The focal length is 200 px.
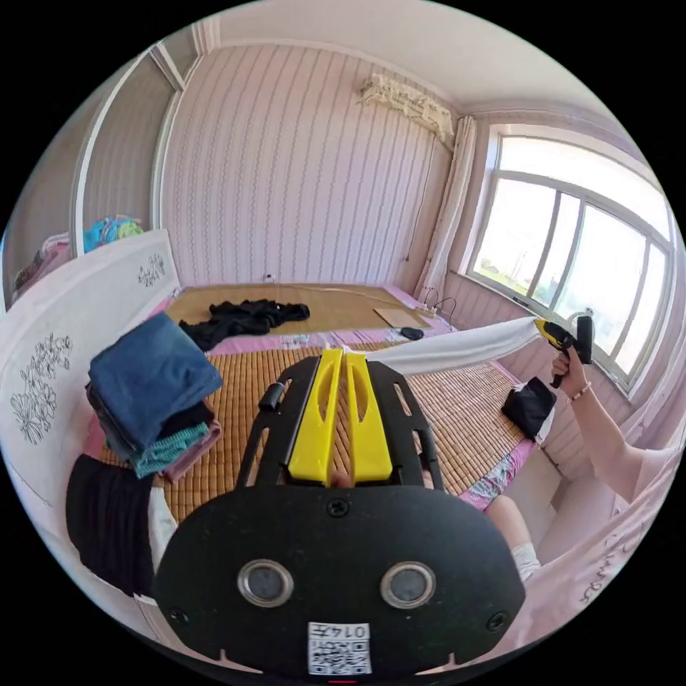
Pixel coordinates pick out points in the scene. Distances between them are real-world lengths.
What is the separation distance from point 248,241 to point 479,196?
223.1 centimetres

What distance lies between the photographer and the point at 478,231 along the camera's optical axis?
1.60 m

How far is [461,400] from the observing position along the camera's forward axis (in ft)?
2.55

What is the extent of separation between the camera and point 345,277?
1878 millimetres

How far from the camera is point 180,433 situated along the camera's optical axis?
34.3 centimetres

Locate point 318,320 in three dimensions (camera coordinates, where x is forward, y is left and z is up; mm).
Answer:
(1165, 160, 176)

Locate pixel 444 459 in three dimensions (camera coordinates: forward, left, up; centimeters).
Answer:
(53.4, -31.1, -34.2)

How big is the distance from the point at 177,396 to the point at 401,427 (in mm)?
471

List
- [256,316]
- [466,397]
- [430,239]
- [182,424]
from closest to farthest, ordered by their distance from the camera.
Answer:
[182,424] < [466,397] < [256,316] < [430,239]

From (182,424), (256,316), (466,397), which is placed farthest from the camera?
(256,316)

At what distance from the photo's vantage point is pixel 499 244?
1459 millimetres

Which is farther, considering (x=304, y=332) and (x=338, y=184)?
(x=338, y=184)

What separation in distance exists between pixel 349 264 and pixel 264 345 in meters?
1.30

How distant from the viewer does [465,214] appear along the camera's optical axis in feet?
5.17

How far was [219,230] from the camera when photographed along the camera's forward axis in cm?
124.9

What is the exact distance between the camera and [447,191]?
1569 mm

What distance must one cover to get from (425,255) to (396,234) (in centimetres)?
47.7

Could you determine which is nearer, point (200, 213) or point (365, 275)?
point (200, 213)

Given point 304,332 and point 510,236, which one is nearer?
point 304,332

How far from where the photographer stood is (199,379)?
0.39 m

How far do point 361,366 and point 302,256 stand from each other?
5.822 feet

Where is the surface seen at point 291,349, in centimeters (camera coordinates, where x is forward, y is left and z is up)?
(88.8, 24.5, 0.7)

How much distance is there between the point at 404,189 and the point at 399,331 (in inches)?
58.39
